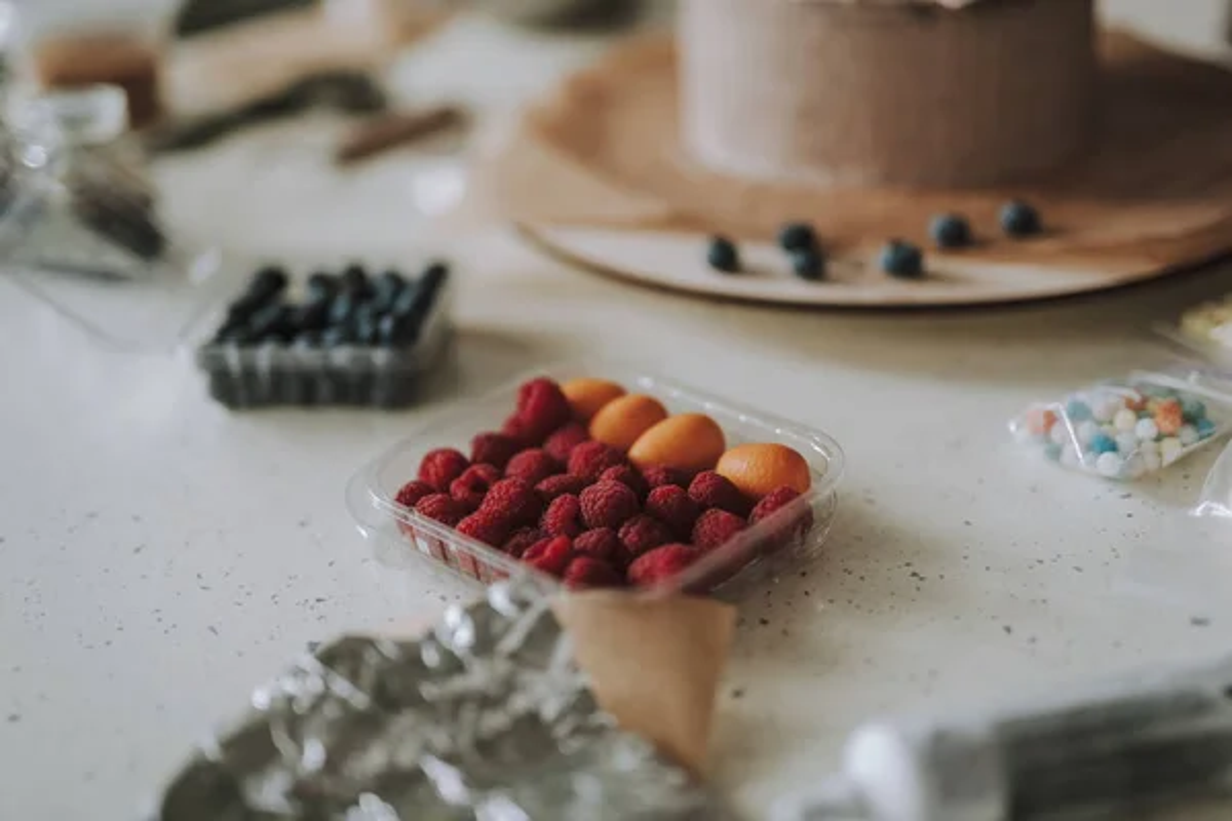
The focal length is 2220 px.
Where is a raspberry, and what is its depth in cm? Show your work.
Location: (662, 563)
Edges: (629, 577), (701, 551)
Apparent size = √((701 − 629)² + (577 − 551)²) = 77 px
Actual size ≈ 2.3 cm
Depth = focal length × actual size / apparent size = 2220 × 2.3 / 77 = 66.3 cm
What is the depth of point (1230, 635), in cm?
65.7
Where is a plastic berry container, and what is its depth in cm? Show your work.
Location: (495, 565)
Edges: (348, 491), (836, 491)
Apparent size = 836 − 348 = 488 px
Actual size ≈ 15.6 cm
Depth = focal length × actual size / apparent size = 2220 × 15.6 / 488 = 71.0 cm
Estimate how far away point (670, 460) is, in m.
0.720
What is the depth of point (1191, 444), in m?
0.741
